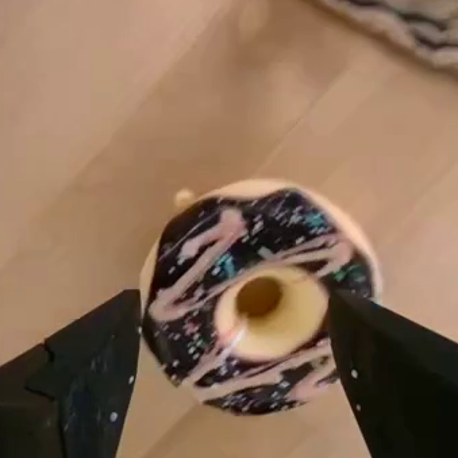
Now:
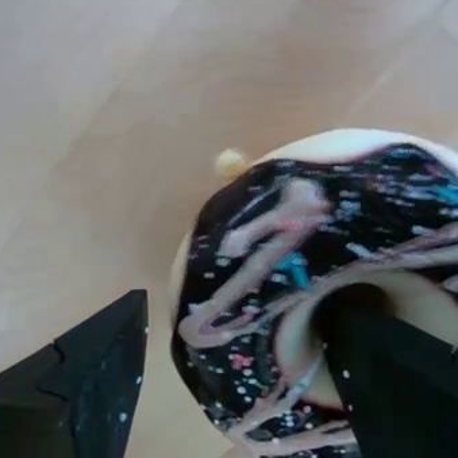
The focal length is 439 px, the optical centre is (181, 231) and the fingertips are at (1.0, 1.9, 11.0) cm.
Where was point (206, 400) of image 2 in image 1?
[166, 361]
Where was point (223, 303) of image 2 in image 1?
[180, 288]
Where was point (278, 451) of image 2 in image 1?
[216, 395]
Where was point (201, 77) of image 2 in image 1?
[161, 144]
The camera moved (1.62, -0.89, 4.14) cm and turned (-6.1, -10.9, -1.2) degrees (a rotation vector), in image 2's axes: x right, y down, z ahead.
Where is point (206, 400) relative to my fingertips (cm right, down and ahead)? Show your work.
Match in image 1: (166, 361)
Lens distortion: small
Corrected for the turn = (166, 361) rotated by (6.1, 10.9, 1.2) degrees = (247, 313)
Shift in y = 313 − 400 = -87 px
Pixels from centre = 313 − 231 = 82 px
Depth = (focal length × move down − pixels from centre × move ahead) ÷ shift = (439 × (-0.89) − 82 × 4.14) ÷ (-87) = (-390.71 − 339.48) ÷ (-87) = -730.19 ÷ (-87) = 8.4 cm
Right of the camera = (x − centre x) × depth ÷ focal length = (206 − 181) × 8.4 ÷ 439 = 0.5 cm
Down from the camera = (y − centre y) × depth ÷ focal length = (400 − 231) × 8.4 ÷ 439 = 3.2 cm
Offset = (right, down, depth) − fingertips = (0.5, 3.2, 8.4) − (1.0, 1.9, 11.0) = (-0.5, 1.3, -2.6) cm
If I closed now, would that point be between the fingertips? maybe
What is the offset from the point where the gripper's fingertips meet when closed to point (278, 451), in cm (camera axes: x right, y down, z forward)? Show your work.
Match in image 1: (216, 395)
Lens distortion: small
Corrected for the turn = (216, 395) rotated by (6.1, 10.9, 1.2) degrees = (297, 349)
Shift in y = 349 − 451 = -102 px
Pixels from centre = 349 − 231 = 118 px
Depth = (focal length × move down − pixels from centre × move ahead) ÷ shift = (439 × (-0.89) − 118 × 4.14) ÷ (-102) = (-390.71 − 488.52) ÷ (-102) = -879.23 ÷ (-102) = 8.6 cm
Right of the camera = (x − centre x) × depth ÷ focal length = (278 − 181) × 8.6 ÷ 439 = 1.9 cm
Down from the camera = (y − centre y) × depth ÷ focal length = (451 − 231) × 8.6 ÷ 439 = 4.3 cm
Offset = (right, down, depth) − fingertips = (1.9, 4.3, 8.6) − (1.0, 1.9, 11.0) = (0.9, 2.4, -2.4) cm
If I closed now, would that point be between the fingertips? maybe
